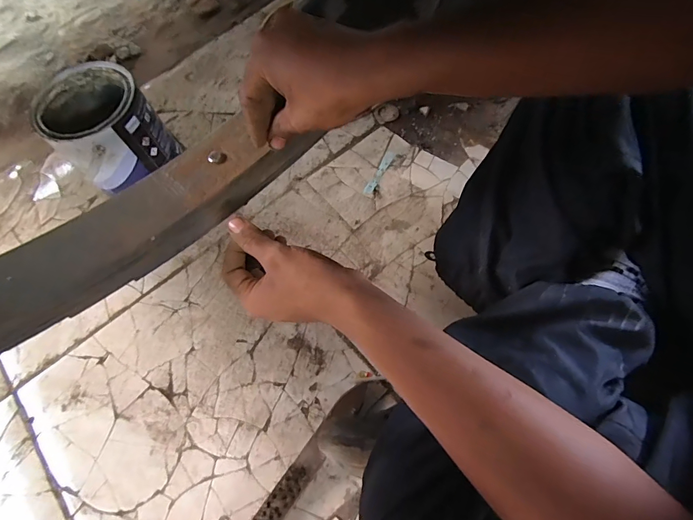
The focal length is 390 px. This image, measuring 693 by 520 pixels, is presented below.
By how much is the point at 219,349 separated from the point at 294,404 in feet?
0.430

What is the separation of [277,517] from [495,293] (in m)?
0.352

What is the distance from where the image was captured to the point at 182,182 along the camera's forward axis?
354 mm

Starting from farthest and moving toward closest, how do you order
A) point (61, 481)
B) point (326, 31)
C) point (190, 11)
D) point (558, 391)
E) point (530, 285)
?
point (190, 11), point (61, 481), point (530, 285), point (558, 391), point (326, 31)

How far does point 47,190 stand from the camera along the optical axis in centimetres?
65.5

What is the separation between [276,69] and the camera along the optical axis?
28.9 centimetres

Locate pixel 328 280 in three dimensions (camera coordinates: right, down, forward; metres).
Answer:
(-0.014, 0.016, 0.300)

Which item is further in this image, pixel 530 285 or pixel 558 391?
pixel 530 285

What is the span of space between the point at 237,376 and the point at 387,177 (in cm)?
38.1

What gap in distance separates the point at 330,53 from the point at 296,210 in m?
0.363

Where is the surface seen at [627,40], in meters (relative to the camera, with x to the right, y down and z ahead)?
(0.179, -0.140, 0.249)

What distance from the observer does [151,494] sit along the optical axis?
475 millimetres

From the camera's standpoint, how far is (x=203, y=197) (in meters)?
0.350

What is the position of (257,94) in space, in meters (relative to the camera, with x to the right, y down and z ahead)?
(-0.073, -0.136, 0.320)

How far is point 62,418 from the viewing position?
0.513 metres

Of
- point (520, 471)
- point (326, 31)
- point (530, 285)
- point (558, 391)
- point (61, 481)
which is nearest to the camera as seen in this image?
point (520, 471)

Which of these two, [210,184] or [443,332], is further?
[210,184]

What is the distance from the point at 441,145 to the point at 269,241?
456 mm

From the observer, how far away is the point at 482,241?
45.5cm

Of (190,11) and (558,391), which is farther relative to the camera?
(190,11)

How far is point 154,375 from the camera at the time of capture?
535 millimetres

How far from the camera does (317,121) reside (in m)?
0.305

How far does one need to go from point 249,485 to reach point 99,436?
0.210 metres
